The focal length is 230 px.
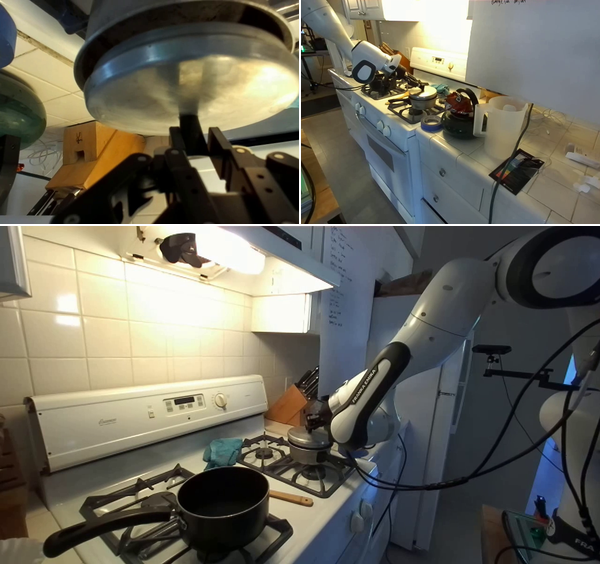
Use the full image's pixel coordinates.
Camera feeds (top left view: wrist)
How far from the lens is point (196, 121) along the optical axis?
0.160m

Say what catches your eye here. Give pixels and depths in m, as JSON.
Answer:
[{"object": "silver pot lid", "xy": [193, 84], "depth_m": 0.126}, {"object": "black upright knob", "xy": [193, 137], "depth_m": 0.152}]

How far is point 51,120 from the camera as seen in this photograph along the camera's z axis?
1.614 feet

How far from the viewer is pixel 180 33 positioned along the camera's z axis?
10.9 cm

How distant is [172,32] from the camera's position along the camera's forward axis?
0.360 feet

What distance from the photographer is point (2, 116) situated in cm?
27.7

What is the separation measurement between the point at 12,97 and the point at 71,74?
0.259ft

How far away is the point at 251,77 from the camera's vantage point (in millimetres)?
123

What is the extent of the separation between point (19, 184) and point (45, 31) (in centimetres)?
67.8

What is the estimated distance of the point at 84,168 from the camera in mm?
461

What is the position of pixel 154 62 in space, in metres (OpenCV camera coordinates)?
(0.002, -0.024, 0.109)

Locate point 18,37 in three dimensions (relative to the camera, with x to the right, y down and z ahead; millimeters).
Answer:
(-141, -81, 250)

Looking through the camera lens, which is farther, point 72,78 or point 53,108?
point 53,108

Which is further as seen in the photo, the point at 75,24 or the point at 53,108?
the point at 53,108

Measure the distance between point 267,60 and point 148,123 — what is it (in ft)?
0.312

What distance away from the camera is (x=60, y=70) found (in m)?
0.318

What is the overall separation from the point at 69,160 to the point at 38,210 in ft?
0.376
